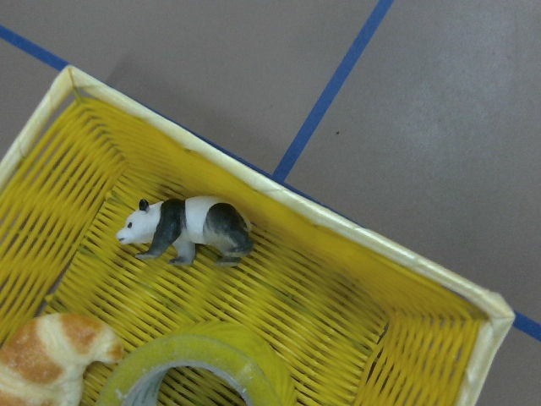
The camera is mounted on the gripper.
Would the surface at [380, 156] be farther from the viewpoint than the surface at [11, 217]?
Yes
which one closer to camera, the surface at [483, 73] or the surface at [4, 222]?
surface at [4, 222]
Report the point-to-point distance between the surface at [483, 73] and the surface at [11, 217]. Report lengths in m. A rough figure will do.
0.33
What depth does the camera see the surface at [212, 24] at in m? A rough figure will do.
0.30
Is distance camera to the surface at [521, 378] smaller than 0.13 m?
No
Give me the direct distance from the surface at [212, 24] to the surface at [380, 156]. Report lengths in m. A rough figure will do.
0.16
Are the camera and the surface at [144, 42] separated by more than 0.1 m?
Yes
